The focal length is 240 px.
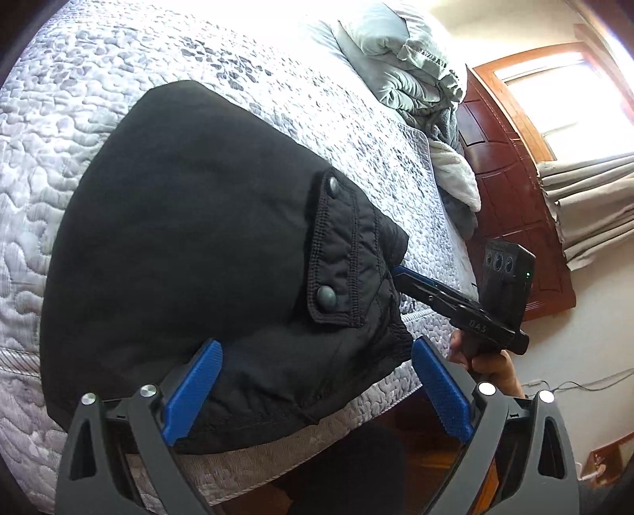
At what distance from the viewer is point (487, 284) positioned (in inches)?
8.98

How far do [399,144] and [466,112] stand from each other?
0.977m

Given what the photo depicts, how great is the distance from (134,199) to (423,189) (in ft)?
2.549

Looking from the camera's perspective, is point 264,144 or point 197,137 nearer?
point 197,137

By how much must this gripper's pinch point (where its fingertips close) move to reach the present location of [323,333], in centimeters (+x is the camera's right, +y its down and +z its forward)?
(0.7, 1.5, 5.2)

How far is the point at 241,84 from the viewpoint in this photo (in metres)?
0.282

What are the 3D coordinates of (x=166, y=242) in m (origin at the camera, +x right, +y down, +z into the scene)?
(-0.088, -0.016, 0.123)

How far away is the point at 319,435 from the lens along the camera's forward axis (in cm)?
22.7

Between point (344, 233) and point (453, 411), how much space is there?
0.508 ft

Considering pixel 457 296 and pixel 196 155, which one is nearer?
pixel 196 155

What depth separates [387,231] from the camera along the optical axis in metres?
0.247

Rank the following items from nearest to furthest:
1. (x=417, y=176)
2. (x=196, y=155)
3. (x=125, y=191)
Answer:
(x=125, y=191)
(x=196, y=155)
(x=417, y=176)

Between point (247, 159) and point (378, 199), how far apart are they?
1.120 feet

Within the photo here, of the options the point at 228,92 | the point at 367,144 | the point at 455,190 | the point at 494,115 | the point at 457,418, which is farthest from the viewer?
the point at 494,115

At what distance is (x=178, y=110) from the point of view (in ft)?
0.415

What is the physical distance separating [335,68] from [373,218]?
0.699m

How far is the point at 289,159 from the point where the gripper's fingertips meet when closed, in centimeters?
14.2

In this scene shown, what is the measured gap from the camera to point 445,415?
0.076m

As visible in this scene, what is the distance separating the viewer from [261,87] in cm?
31.7

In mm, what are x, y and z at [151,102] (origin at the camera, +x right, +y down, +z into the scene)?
(-118, -120, 112)

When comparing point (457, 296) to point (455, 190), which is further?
point (455, 190)

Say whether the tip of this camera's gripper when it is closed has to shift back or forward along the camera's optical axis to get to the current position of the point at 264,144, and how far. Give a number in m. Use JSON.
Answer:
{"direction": "forward", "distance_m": 0.045}

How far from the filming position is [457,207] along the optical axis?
88.2 cm

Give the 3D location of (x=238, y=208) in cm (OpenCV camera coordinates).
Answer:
(-5.2, -4.1, 15.3)

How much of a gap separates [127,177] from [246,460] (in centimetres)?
24.5

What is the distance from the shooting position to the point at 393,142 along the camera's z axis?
64.8cm

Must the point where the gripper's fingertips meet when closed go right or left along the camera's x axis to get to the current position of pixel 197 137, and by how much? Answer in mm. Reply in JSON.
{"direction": "left", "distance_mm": 82}
